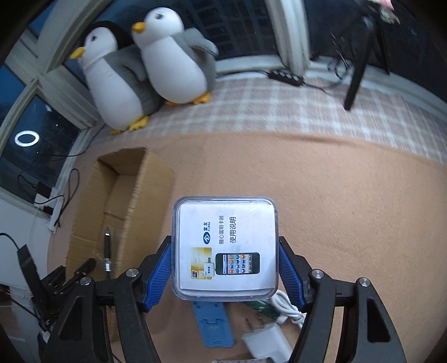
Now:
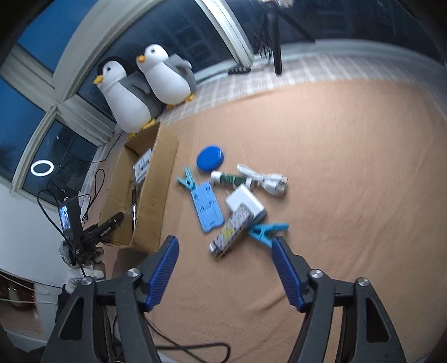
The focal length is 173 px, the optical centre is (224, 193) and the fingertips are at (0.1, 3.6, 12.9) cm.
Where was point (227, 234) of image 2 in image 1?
out of view
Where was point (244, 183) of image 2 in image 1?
[276, 319]
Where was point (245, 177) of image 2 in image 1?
[279, 312]
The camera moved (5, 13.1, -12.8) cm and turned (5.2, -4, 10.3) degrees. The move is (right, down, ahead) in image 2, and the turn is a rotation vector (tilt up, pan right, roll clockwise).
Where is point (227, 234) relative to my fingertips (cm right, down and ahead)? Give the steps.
Same point in image 1: out of view, so can't triangulate
Estimated depth ≈ 21.1 cm
Right of the camera = (x − centre x) × depth / focal length = (227 − 224) × 21.1 / 173 = 0.4 cm
Down from the camera = (y − centre y) × depth / focal length = (234 − 193) × 21.1 / 173 = 5.0 cm
From the fingertips = (right, down, depth) − fingertips = (0.4, 5.0, 21.1) − (0.1, 3.6, 12.9) = (0.3, 1.4, 8.2) cm
Between the fingers? no
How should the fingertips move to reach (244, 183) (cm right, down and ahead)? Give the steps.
Same point in image 1: (276, 319)
Lens distortion: too large to triangulate
Estimated depth ≈ 23.8 cm
Right of the camera = (x − centre x) × depth / focal length = (244 − 224) × 23.8 / 173 = 2.8 cm
Down from the camera = (y − centre y) × depth / focal length = (183 − 193) × 23.8 / 173 = -1.4 cm
From the fingertips = (right, down, depth) − fingertips = (2.8, -1.4, 23.8) − (0.1, 3.6, 12.9) = (2.7, -5.0, 10.9) cm
Between the fingers? no
